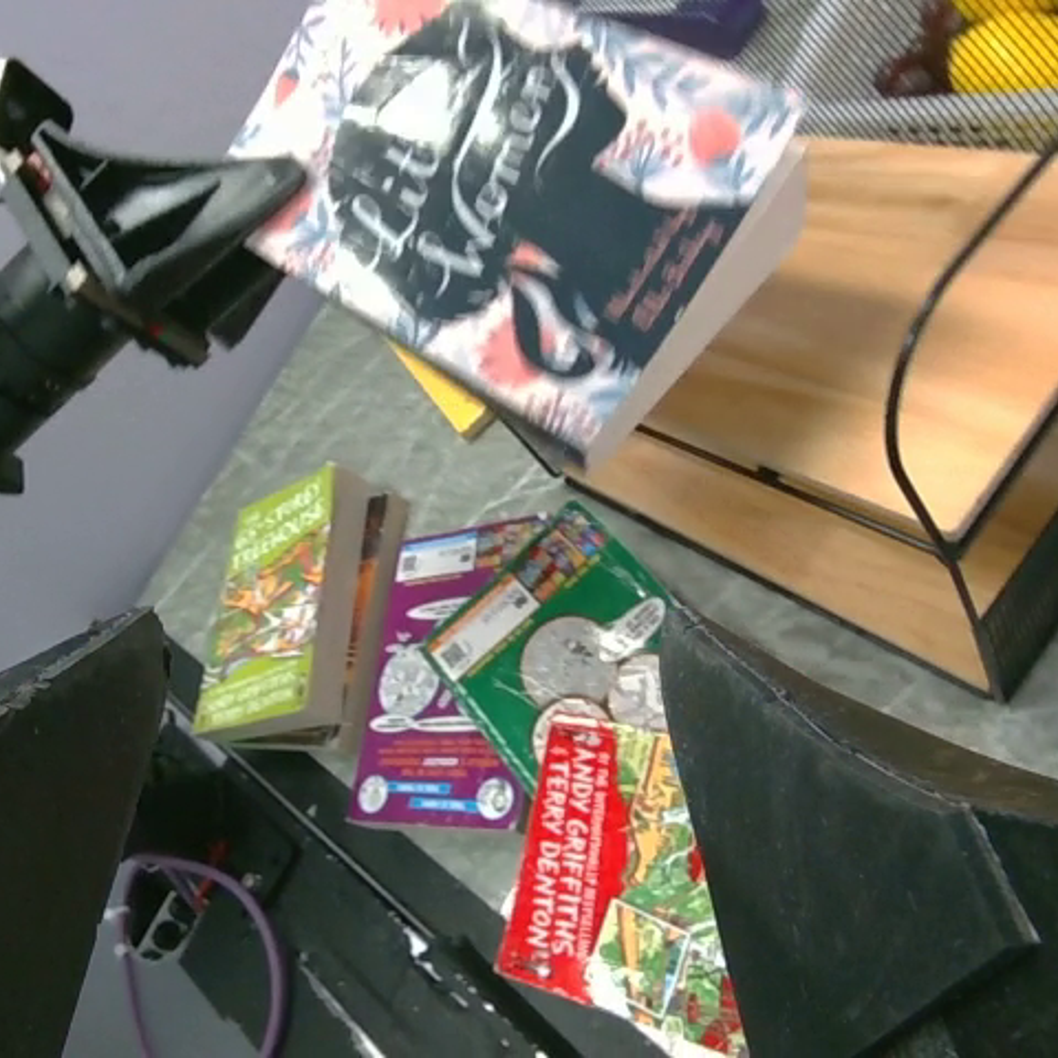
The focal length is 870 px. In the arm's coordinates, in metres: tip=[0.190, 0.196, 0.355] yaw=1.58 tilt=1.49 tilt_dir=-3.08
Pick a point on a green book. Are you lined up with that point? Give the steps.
Green book: pixel (552, 640)
Going straight down, the gripper lands at: (883, 922)
Gap right in the picture: about -0.126 m
Gap up in the picture: about 0.152 m
Picture right, in the arm's axes = (cos(yaw), sin(yaw)) = (cos(1.58), sin(1.58)) = (-0.009, 1.000)
Picture up, in the arm's axes = (-sin(yaw), cos(yaw)) = (-1.000, -0.009)
Move = gap right * picture right + gap up * picture up = -0.126 * (-0.009, 1.000) + 0.152 * (-1.000, -0.009) = (-0.151, -0.127) m
New position = tip + move = (0.190, 0.196) + (-0.151, -0.127) = (0.039, 0.069) m
Length of the move = sqrt((-0.151)^2 + (-0.127)^2) = 0.197 m
Lined up (within 0.02 m)? 0.197 >= 0.02, so no
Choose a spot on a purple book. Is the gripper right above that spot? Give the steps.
Purple book: pixel (430, 770)
Going straight down, the gripper lands at: (883, 922)
Gap right in the picture: about -0.225 m
Gap up in the picture: about 0.103 m
Picture right, in the arm's axes = (cos(yaw), sin(yaw)) = (cos(1.58), sin(1.58)) = (-0.009, 1.000)
Picture up, in the arm's axes = (-sin(yaw), cos(yaw)) = (-1.000, -0.009)
Move = gap right * picture right + gap up * picture up = -0.225 * (-0.009, 1.000) + 0.103 * (-1.000, -0.009) = (-0.101, -0.226) m
New position = tip + move = (0.190, 0.196) + (-0.101, -0.226) = (0.089, -0.030) m
Length of the move = sqrt((-0.101)^2 + (-0.226)^2) = 0.248 m
Lined up (within 0.02 m)? 0.248 >= 0.02, so no
